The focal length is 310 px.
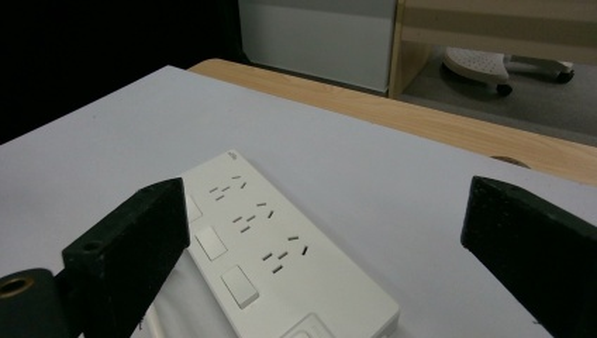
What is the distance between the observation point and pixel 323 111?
1.289 feet

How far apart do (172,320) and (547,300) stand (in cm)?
21.6

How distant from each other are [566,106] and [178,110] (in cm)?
163.4

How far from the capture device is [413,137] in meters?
0.338

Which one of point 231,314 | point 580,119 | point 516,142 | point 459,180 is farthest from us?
point 580,119

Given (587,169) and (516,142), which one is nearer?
(587,169)

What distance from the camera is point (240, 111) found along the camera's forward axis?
0.413m

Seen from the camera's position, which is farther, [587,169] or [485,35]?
[485,35]

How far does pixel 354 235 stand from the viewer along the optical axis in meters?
0.250

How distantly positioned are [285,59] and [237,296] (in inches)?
61.96

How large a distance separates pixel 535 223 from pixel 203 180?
253mm

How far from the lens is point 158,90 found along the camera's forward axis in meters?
0.485

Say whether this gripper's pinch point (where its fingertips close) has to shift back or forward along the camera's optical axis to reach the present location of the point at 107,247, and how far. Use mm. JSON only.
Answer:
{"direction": "back", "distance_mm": 52}

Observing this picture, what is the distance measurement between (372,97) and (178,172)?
11.30 inches

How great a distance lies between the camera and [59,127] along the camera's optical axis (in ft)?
1.410

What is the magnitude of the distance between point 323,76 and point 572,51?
966mm

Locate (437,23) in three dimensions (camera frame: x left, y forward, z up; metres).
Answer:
(-0.545, 1.190, 0.569)

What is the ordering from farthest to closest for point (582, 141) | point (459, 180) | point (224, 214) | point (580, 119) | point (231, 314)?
point (580, 119) > point (582, 141) > point (459, 180) > point (224, 214) > point (231, 314)

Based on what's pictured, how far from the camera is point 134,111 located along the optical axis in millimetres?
444

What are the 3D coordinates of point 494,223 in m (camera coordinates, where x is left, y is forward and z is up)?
(-0.054, 0.083, -0.015)

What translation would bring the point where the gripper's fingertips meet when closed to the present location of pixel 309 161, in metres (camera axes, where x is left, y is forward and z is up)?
(-0.003, 0.212, 0.014)

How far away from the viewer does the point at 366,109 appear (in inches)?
16.74

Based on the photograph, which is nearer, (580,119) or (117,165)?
(117,165)

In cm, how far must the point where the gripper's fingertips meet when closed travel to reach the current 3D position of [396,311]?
11.4

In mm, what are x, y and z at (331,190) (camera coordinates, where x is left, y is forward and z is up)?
(-32, 290, -21)

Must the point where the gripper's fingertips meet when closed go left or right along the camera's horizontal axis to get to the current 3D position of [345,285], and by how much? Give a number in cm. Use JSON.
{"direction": "right", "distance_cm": 2.1}

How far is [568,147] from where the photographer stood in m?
0.330
